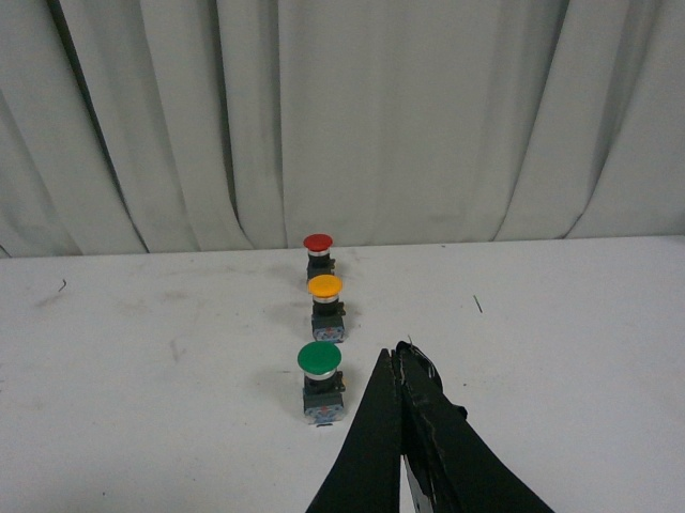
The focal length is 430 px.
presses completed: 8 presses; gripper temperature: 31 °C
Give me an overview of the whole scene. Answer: Three push buttons with red, yellow and green caps stand in a line on a white table. A pale grey curtain hangs behind the table, and the black tips of a gripper reach in from the bottom of the view.
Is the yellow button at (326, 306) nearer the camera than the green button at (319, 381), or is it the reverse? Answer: green button
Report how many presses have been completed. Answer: 8 presses have been completed.
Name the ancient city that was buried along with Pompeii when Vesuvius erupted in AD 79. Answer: Herculaneum was also buried by the eruption of Vesuvius in AD 79.
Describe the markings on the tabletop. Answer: The pale tabletop has faint smudges and a few small dark specks and marks.
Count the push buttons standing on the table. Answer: Three push buttons.
